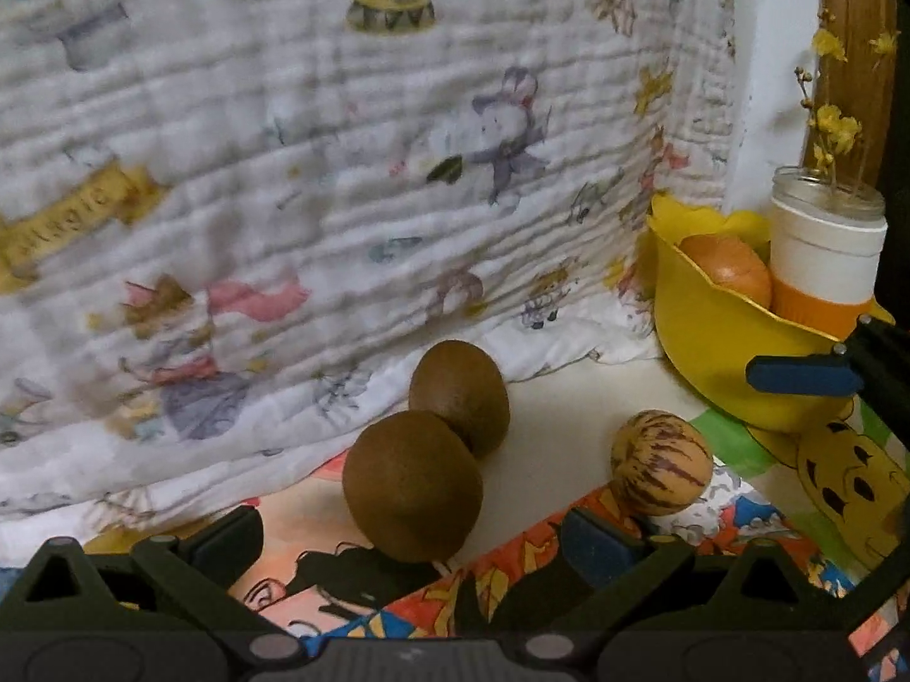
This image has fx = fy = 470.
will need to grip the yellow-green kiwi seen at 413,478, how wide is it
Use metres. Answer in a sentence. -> The width across the yellow-green kiwi seen at 413,478 works out to 0.063 metres.
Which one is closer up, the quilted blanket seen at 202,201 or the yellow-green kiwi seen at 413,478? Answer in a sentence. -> Between the quilted blanket seen at 202,201 and the yellow-green kiwi seen at 413,478, the lens is nearest to the quilted blanket.
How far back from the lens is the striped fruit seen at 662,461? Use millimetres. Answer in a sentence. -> The striped fruit seen at 662,461 lies at roughly 190 millimetres from the camera.
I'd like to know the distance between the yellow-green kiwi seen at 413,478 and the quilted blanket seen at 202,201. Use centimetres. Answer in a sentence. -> The 3D distance between the yellow-green kiwi seen at 413,478 and the quilted blanket seen at 202,201 comes to 13.0 centimetres.
